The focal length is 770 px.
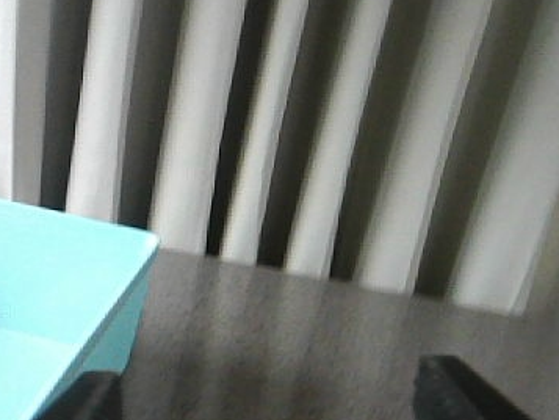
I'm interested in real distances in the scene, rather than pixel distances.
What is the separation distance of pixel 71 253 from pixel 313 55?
347 millimetres

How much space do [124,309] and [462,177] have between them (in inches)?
18.07

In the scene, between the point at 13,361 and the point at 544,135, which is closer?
the point at 13,361

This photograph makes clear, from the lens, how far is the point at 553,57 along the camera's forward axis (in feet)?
2.459

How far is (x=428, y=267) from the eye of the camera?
84.8cm

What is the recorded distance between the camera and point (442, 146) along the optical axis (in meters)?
0.778

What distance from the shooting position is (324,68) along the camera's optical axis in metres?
0.783

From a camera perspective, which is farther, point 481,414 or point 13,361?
point 13,361

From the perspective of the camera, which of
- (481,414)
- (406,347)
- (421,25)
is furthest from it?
(421,25)

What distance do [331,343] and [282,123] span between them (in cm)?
23.7

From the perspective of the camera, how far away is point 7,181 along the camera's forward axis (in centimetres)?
78.6

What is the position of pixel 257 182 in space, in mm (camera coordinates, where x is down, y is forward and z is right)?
(-29, 799, -23)

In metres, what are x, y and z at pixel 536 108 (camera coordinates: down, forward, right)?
(-0.100, 0.766, 0.255)

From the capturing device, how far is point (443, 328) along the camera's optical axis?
75.8 cm

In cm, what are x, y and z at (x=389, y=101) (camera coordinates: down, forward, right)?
(-11.2, 79.3, 11.3)

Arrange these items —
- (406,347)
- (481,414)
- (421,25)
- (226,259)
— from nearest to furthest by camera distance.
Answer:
(481,414)
(406,347)
(421,25)
(226,259)

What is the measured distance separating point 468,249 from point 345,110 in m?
0.205

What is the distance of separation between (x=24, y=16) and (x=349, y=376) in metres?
0.458

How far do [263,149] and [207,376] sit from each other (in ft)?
0.916

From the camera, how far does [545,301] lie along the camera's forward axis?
33.20 inches

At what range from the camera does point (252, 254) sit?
829 mm

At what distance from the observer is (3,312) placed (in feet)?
1.881

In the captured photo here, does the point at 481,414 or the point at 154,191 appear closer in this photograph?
the point at 481,414
